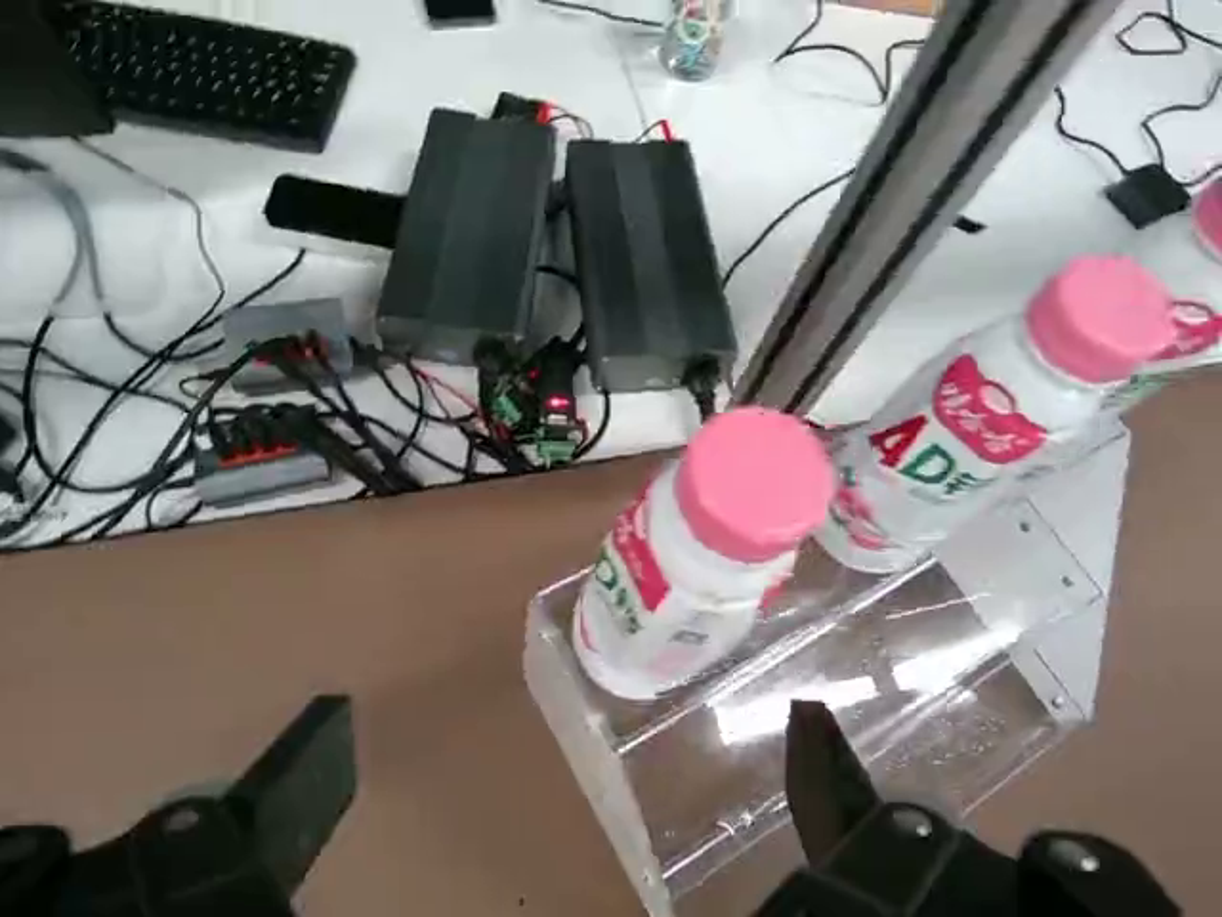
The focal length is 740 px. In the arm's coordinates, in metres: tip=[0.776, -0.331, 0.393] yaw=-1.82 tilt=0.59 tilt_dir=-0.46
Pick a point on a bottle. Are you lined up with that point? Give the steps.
Bottle: at (701, 545)
Going straight down, the gripper lands at: (533, 790)
Offset right in the image ≈ 0.035 m
Offset up in the image ≈ 0.046 m
Image right, in the arm's axes = (cos(yaw), sin(yaw)) = (cos(-1.82), sin(-1.82)) = (-0.247, -0.969)
Image up, in the arm's axes = (-sin(yaw), cos(yaw)) = (0.969, -0.247)
Move = offset right · image right + offset up · image up = 0.035 · (-0.247, -0.969) + 0.046 · (0.969, -0.247) = (0.036, -0.045) m
Goal = tip + move = (0.776, -0.331) + (0.036, -0.045) = (0.812, -0.376) m
Length of the move = √(0.036² + (-0.045)²) = 0.058 m
Lined up (within 0.02 m)? 0.058 ≥ 0.02, so no
